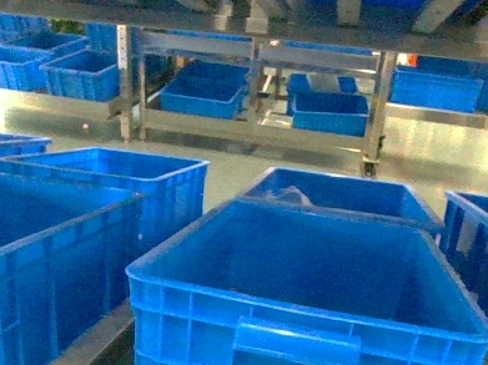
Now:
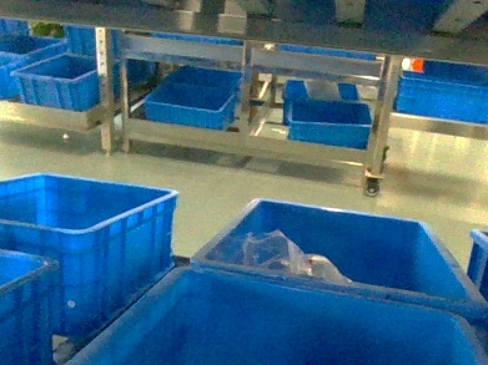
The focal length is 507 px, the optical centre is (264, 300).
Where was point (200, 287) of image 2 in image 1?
[242, 213]
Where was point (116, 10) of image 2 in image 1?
[164, 14]
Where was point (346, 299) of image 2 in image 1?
[344, 221]
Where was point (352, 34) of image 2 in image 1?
[350, 33]
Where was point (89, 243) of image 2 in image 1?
[154, 190]
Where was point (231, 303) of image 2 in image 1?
[264, 225]
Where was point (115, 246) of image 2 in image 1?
[169, 196]
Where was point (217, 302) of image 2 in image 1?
[254, 224]
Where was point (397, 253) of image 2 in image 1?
[386, 210]
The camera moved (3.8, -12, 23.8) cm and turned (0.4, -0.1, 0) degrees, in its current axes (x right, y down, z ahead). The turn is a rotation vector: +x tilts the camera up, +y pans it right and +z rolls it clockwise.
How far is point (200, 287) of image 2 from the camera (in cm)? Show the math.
Same point in image 1: (242, 213)
Lens distortion: small
Corrected for the turn = (242, 213) rotated by (-0.4, 0.1, 0) degrees = (243, 217)
Disparity in y = 217 − 287 = -70 px
Pixels from centre = 217 − 300 = -83 px
Depth = (focal length × move down − pixels from centre × move ahead) / disparity = (507 × (-12) − (-83) × 23.8) / (-70) = (-6084 − (-1975.4)) / (-70) = -4108.6 / (-70) = 58.7 cm
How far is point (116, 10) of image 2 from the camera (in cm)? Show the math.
Same point in image 1: (164, 14)
Lens distortion: small
Corrected for the turn = (164, 14) rotated by (-0.4, 0.1, 0) degrees = (165, 19)
Disparity in x = 165 − 116 = 49 px
Pixels from centre = 165 − 264 = -99 px
Depth = (focal length × move right − pixels from centre × move ahead) / disparity = (507 × 3.8 − (-99) × 23.8) / 49 = (1926.6 − (-2356.2)) / 49 = 4282.8 / 49 = 87.4 cm
